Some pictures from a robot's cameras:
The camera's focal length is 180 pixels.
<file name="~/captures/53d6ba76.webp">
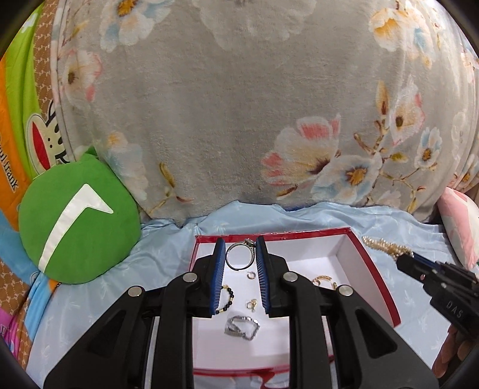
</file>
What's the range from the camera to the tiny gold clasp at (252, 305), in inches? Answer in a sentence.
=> Along the camera's viewing axis, the tiny gold clasp at (252, 305) is 11.7in out.
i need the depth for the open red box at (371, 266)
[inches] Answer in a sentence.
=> Along the camera's viewing axis, the open red box at (371, 266) is 10.2in out.
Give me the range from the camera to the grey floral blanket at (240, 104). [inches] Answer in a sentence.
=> The camera sees the grey floral blanket at (240, 104) at a depth of 12.3in.
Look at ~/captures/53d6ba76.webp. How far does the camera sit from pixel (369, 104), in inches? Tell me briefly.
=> Pixel (369, 104) has a depth from the camera of 11.5in.
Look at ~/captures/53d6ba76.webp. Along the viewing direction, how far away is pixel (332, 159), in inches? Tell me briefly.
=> The z-distance from the camera to pixel (332, 159) is 15.4in.
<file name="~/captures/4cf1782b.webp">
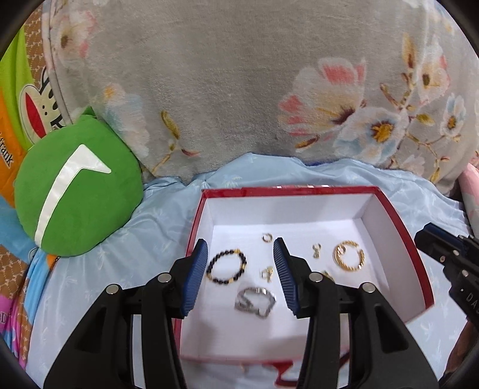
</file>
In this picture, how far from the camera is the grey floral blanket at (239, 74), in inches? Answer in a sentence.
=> The z-distance from the camera to the grey floral blanket at (239, 74) is 10.5in.
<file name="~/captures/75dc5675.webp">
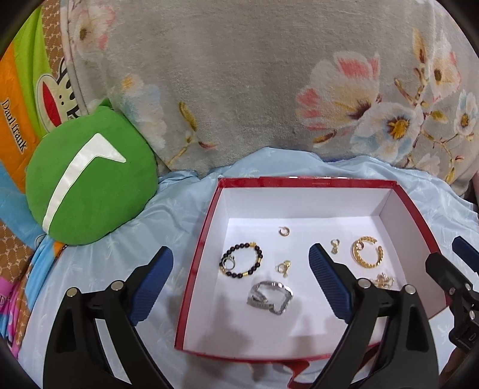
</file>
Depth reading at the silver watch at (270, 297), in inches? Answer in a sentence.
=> The camera is separated from the silver watch at (270, 297) by 8.6in.
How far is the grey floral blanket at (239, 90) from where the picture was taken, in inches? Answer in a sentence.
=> The grey floral blanket at (239, 90) has a depth from the camera of 11.8in.
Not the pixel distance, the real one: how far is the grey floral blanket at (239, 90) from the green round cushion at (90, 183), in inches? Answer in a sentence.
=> The straight-line distance between the grey floral blanket at (239, 90) and the green round cushion at (90, 183) is 13.7in.
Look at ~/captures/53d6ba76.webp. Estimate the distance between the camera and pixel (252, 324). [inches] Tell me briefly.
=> The estimated depth of pixel (252, 324) from the camera is 10.3in.
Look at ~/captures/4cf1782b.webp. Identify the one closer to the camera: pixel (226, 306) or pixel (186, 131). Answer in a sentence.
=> Checking pixel (226, 306) against pixel (186, 131), the one with less depth is pixel (226, 306).
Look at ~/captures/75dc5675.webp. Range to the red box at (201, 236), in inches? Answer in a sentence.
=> The red box at (201, 236) appears at a camera distance of 8.0in.
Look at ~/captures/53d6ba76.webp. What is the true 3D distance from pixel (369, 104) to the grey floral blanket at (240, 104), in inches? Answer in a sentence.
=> Between pixel (369, 104) and the grey floral blanket at (240, 104), the distance is 11.3in.
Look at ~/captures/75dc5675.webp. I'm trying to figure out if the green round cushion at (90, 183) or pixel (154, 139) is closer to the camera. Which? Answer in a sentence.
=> Between the green round cushion at (90, 183) and pixel (154, 139), the one closer to the camera is the green round cushion at (90, 183).
